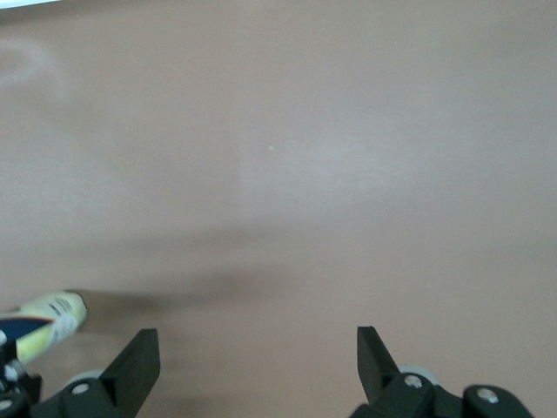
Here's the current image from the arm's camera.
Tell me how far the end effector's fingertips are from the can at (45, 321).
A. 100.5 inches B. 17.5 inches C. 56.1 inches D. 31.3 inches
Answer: B. 17.5 inches
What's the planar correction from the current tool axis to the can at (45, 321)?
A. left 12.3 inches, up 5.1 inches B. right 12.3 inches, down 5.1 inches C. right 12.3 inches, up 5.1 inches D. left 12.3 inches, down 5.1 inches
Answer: D. left 12.3 inches, down 5.1 inches
